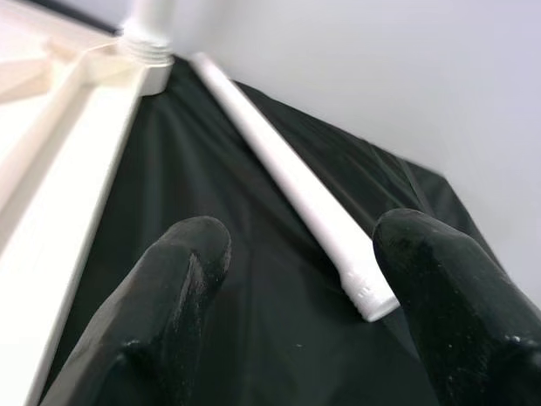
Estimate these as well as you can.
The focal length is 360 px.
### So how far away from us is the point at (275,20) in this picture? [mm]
About 426 millimeters.

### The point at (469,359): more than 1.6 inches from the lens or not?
Yes.

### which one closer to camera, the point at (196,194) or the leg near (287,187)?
The point at (196,194).

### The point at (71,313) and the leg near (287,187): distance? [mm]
About 200 millimeters.

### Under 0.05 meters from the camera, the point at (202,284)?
No.

